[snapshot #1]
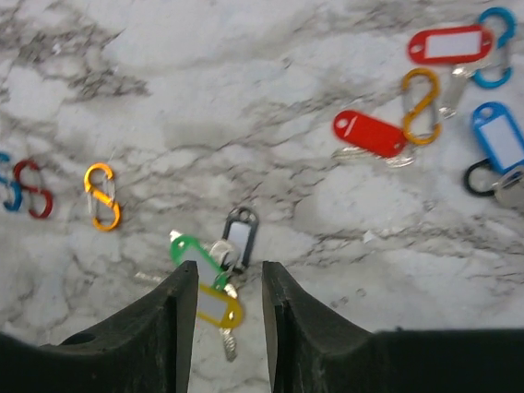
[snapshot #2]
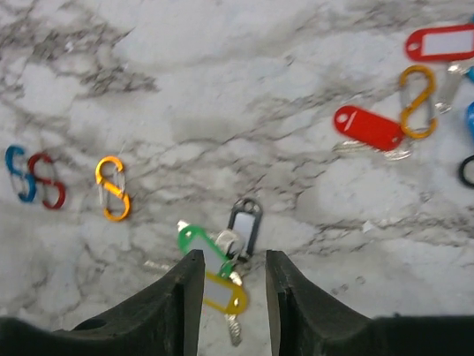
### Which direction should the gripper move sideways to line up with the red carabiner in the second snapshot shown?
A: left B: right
A

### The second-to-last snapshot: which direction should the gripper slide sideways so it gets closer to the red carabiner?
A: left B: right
A

